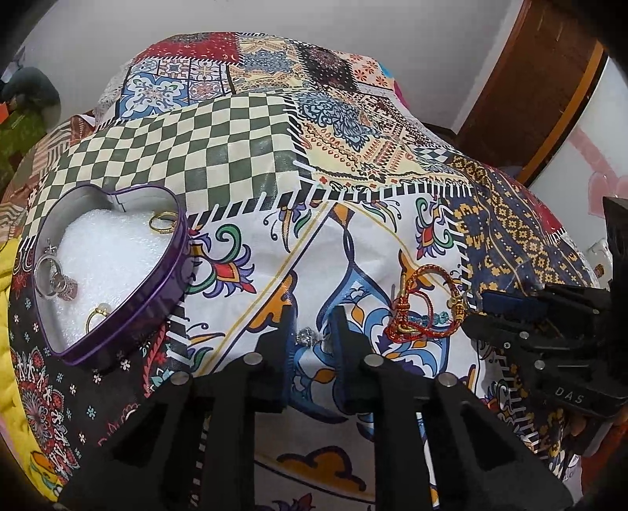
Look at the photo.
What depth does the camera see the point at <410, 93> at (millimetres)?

1411

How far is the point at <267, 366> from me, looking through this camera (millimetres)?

76

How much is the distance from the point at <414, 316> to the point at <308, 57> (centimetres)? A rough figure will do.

59

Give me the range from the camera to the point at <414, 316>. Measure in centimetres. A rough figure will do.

13

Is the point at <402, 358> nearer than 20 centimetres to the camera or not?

yes

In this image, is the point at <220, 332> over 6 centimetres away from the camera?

yes

